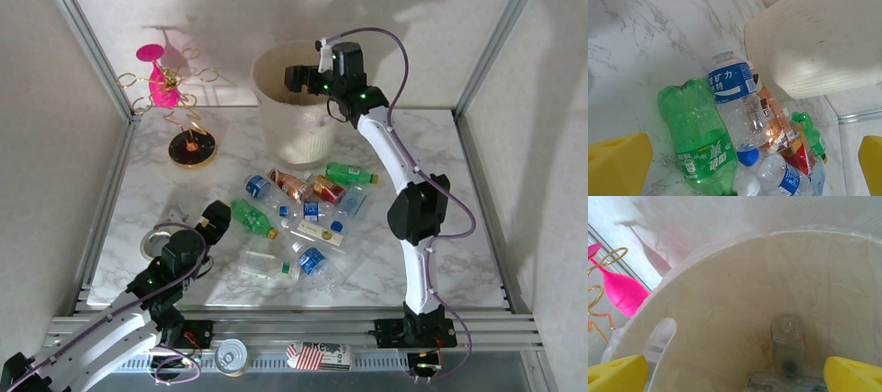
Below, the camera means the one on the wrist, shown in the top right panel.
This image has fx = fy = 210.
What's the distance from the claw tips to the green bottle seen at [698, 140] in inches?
The Euclidean distance from the gripper fingertips to the green bottle seen at [698, 140] is 5.1 in.
